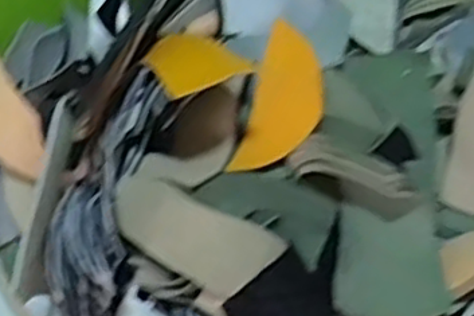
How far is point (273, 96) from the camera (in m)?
0.53
